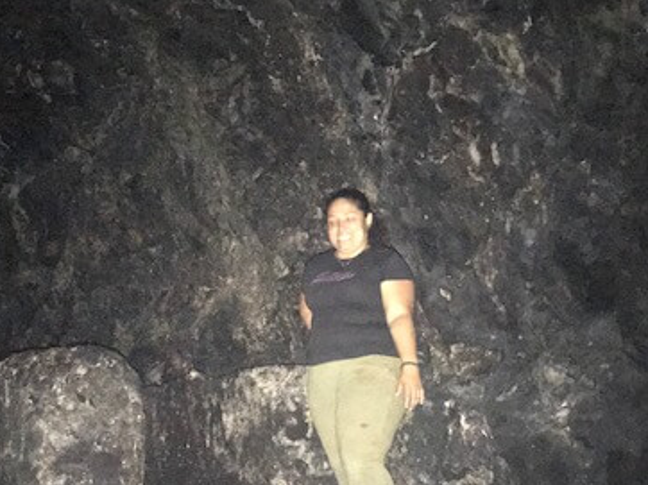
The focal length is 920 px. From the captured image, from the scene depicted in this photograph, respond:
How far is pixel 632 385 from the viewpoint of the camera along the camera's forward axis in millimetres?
4142

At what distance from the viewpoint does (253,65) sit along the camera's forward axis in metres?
4.89

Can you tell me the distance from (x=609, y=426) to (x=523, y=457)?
0.51 meters

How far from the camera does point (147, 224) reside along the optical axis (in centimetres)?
547

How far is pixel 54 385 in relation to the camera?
4.22m

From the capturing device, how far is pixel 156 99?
5.22 metres

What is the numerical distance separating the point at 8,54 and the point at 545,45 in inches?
118

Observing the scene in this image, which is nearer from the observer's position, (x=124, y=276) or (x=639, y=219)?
(x=639, y=219)

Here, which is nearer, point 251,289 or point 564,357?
point 564,357

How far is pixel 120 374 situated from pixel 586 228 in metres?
2.26

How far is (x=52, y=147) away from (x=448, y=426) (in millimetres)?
2901

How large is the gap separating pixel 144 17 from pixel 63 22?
477 mm

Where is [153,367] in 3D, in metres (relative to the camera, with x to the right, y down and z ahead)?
(-1.03, 0.76, 5.46)

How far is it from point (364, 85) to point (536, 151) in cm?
95

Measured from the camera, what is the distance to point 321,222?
5.10 metres

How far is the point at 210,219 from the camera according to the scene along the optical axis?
5.35m

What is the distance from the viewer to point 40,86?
5317mm

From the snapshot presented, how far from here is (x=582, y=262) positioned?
4.14 meters

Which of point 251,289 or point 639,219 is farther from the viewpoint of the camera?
point 251,289

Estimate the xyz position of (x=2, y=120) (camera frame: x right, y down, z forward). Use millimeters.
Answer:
(-1961, -742, 5554)

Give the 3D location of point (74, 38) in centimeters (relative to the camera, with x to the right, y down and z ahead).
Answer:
(-138, -113, 509)
